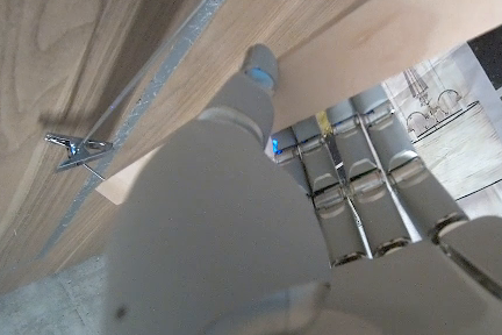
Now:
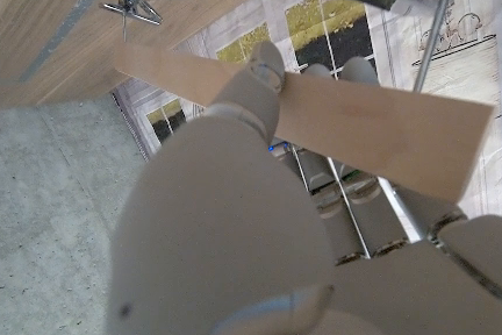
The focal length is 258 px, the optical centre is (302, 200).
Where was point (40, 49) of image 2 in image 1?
[55, 227]
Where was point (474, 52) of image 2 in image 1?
[463, 121]
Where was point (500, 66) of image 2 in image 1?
[495, 126]
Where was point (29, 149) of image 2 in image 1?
[45, 320]
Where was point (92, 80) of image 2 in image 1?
[107, 236]
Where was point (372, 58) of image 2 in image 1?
hidden
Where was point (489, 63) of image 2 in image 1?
[483, 126]
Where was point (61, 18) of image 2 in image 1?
[72, 197]
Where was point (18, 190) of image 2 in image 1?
out of view
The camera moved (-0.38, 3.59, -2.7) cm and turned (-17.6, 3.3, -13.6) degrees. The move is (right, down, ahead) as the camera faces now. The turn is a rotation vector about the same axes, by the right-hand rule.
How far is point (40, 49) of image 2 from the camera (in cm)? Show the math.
Match in image 1: (55, 227)
Lens distortion: small, but non-square pixels can throw off triangulation
Depth by eye ≈ 43.8 cm
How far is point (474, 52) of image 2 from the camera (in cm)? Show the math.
Match in image 1: (463, 121)
Lens distortion: small, but non-square pixels can throw off triangulation
Depth by eye ≈ 38.4 cm
